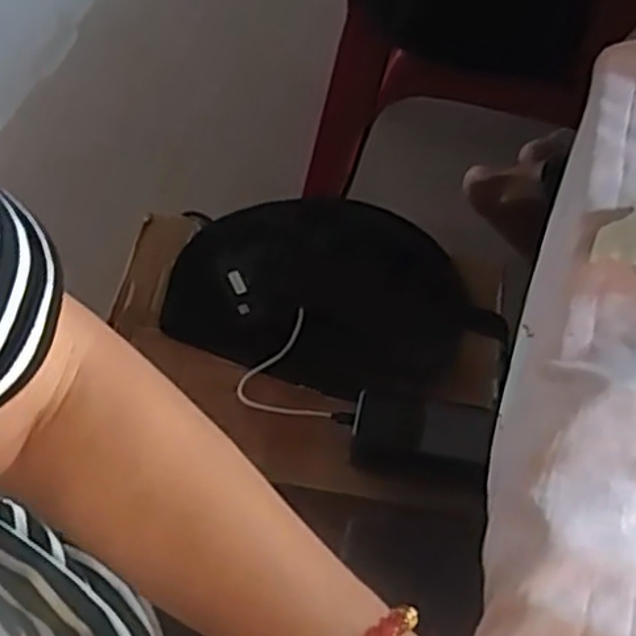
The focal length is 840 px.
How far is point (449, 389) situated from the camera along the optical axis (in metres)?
0.781

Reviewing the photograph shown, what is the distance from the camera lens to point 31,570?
0.378 meters

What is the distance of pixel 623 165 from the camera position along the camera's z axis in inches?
21.10

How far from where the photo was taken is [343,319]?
2.602ft

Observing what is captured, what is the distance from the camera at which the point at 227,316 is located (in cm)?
78.2

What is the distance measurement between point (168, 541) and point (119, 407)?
54mm

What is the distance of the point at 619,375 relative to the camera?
0.432 meters

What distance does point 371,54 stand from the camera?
873 millimetres

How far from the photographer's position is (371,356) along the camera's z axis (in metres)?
0.792

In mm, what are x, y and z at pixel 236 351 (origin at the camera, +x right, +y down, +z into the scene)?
(-75, 33, 765)

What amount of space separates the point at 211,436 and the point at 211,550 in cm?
4.9

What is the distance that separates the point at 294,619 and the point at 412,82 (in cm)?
67.3

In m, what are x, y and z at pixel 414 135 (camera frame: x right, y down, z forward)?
(0.127, -0.240, 1.150)

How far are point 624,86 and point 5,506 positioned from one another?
45.5cm

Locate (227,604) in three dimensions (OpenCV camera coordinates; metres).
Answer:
(-0.034, 0.106, 0.302)

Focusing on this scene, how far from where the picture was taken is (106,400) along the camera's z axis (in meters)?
0.318
